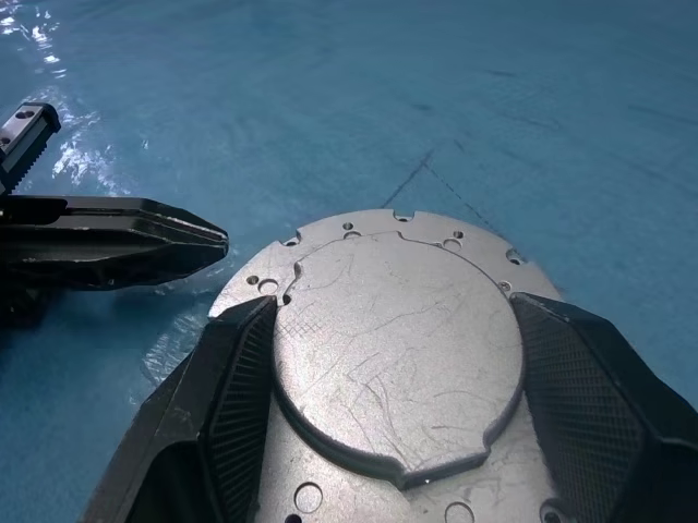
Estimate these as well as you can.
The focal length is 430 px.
Prompt: closer one? pixel (122, 355) / the point located at (398, 349)
Response: point located at (398, 349)

Prompt: I want to know how far pixel (354, 278) is from the camera. In inches, please. Leave out the unit.
Response: 4.2

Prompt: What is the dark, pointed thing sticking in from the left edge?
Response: A black gripper finger

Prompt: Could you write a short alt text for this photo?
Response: A scratched silver metal disc between black gripper fingers over a blue surface.

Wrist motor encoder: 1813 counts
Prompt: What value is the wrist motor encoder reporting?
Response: 1813 counts

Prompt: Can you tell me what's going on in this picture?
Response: Two black ridged gripper fingers are on either side of a scratched, round silver metal part above a blue surface, with another black pointed gripper reaching in from the left.

